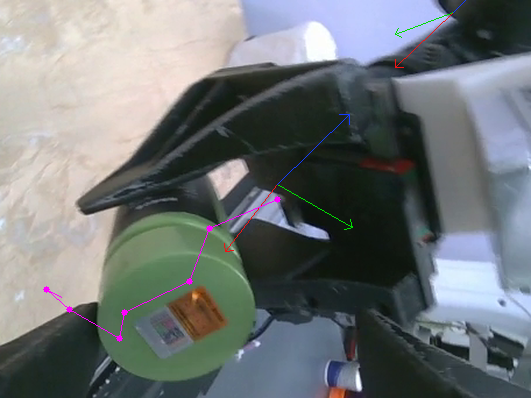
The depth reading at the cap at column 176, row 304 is five inches.
